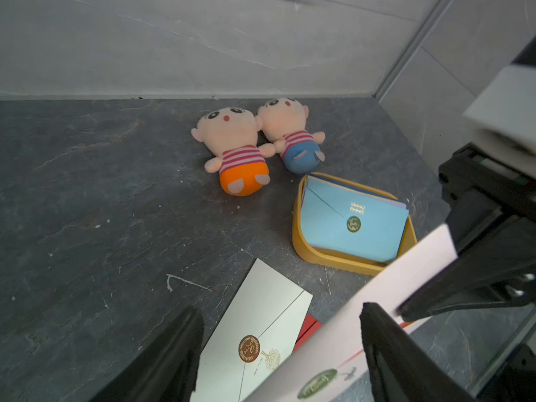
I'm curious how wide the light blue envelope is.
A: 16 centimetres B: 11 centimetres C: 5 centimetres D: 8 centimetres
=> B
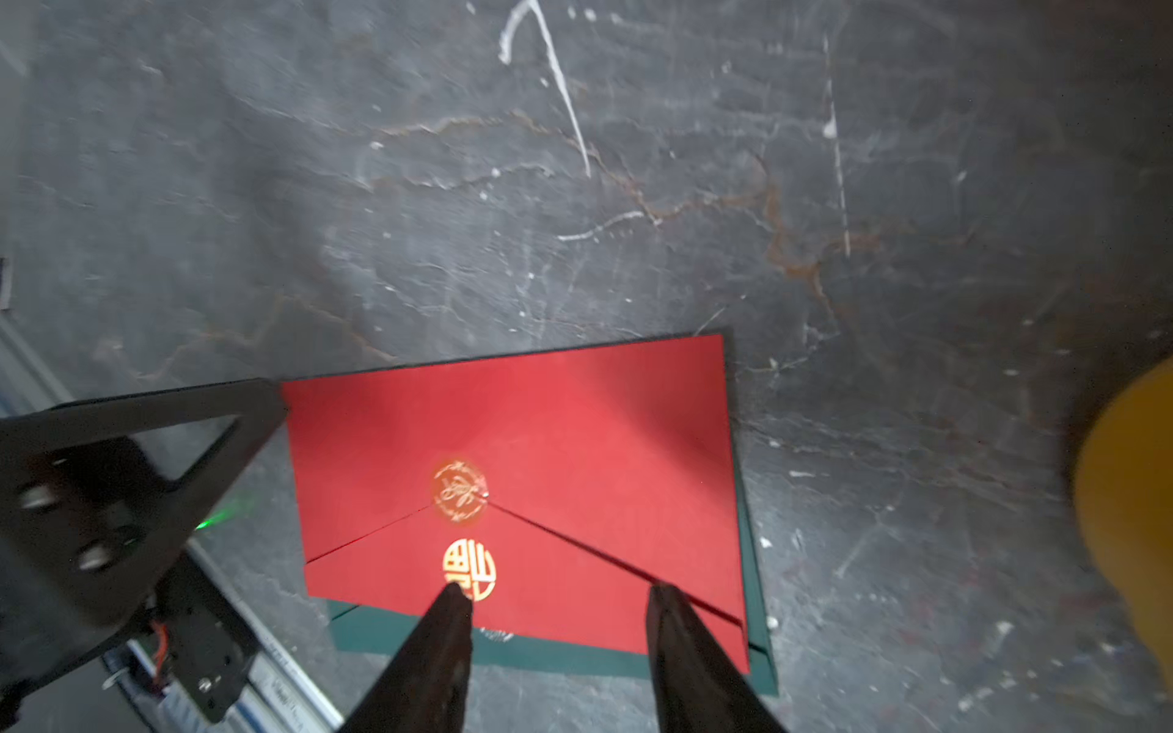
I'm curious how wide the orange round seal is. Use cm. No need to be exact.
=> 3 centimetres
